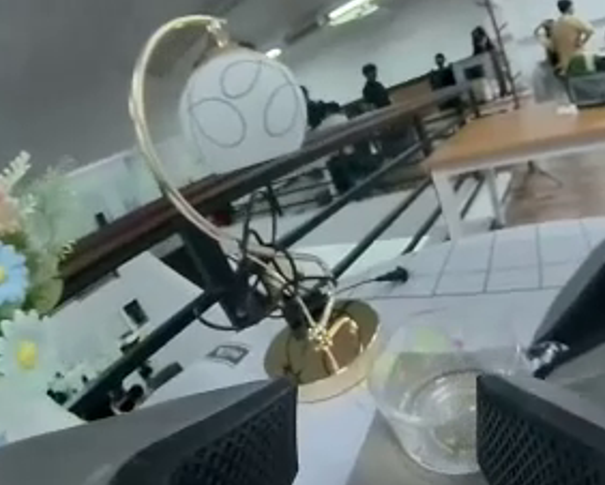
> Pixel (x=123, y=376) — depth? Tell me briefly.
57.5 cm or so.
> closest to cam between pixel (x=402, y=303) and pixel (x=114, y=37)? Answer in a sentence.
It looks like pixel (x=402, y=303) is nearer.
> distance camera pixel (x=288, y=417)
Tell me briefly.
About 9.4 cm from the camera.
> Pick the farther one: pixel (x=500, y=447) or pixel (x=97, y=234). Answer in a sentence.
My answer is pixel (x=97, y=234).
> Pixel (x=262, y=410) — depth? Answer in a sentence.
It's 8.3 cm away.
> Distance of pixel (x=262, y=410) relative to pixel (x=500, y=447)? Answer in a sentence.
I'd say 6.4 cm.
